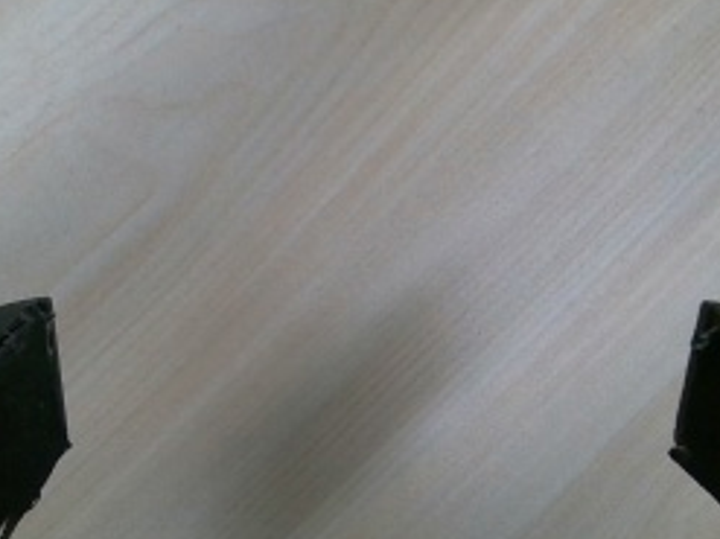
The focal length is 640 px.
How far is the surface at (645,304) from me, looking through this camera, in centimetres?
16.6 cm

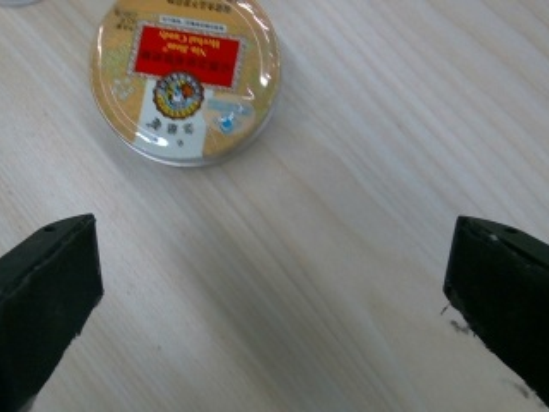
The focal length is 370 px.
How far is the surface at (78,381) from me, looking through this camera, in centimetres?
14.7 cm

